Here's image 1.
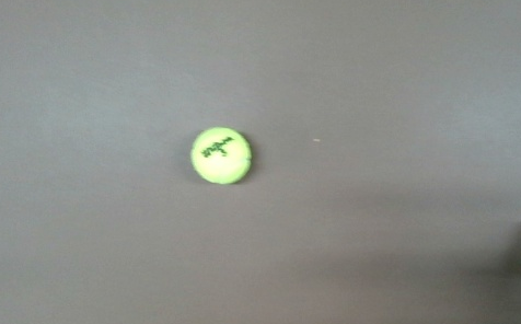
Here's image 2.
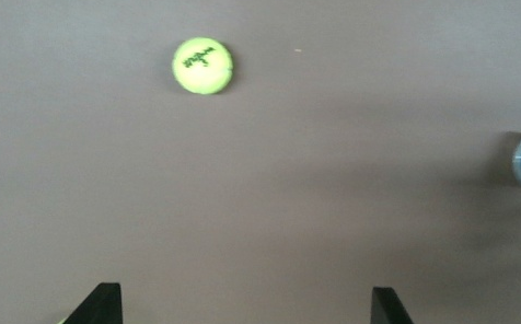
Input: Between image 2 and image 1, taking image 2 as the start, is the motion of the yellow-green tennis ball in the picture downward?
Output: Yes.
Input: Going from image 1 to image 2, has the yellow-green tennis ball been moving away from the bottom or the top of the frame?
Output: The bottom.
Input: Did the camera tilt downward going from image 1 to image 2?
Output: Yes.
